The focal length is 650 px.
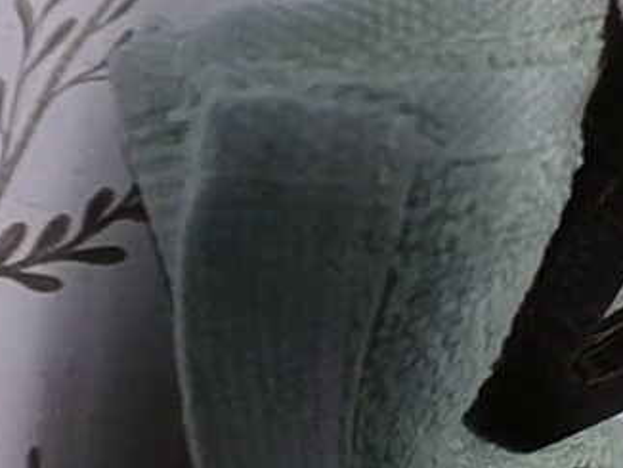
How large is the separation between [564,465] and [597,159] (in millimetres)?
48

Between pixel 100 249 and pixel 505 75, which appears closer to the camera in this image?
pixel 505 75

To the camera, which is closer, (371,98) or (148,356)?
(371,98)

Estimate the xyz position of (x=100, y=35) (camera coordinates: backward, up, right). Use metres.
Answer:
(-0.078, 0.024, -0.027)

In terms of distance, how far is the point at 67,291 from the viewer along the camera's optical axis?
8.1 centimetres

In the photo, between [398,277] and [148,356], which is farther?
[148,356]

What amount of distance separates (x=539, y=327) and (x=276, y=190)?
0.104 feet

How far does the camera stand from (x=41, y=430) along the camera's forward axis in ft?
0.269

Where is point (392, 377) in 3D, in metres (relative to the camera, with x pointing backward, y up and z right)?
(-0.062, -0.014, 0.008)

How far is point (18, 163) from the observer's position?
7.5cm

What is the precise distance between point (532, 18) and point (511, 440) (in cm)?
5.1

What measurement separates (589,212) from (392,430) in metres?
0.029

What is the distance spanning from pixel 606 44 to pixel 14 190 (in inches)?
2.73

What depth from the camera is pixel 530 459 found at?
0.257 feet

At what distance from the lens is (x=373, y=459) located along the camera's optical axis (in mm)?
64

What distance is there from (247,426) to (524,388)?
31 millimetres

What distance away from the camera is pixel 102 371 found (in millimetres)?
85

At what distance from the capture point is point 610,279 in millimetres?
62

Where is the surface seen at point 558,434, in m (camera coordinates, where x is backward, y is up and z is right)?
(-0.076, -0.026, 0.030)

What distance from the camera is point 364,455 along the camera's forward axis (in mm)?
64

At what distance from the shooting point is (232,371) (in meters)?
0.064
